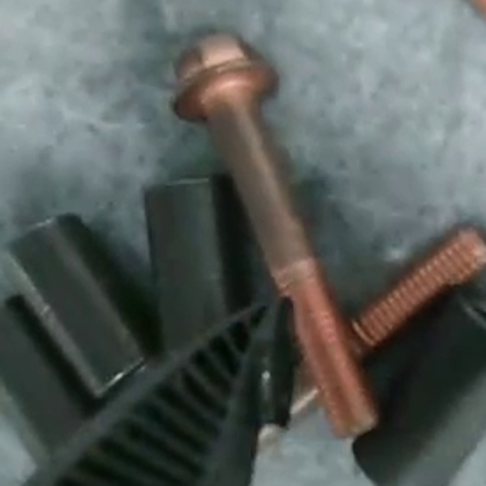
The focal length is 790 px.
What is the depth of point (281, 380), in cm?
11.9
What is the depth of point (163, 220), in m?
0.146
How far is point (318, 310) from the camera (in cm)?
13.6
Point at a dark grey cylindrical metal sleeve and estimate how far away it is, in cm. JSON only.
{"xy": [479, 354], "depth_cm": 12.7}
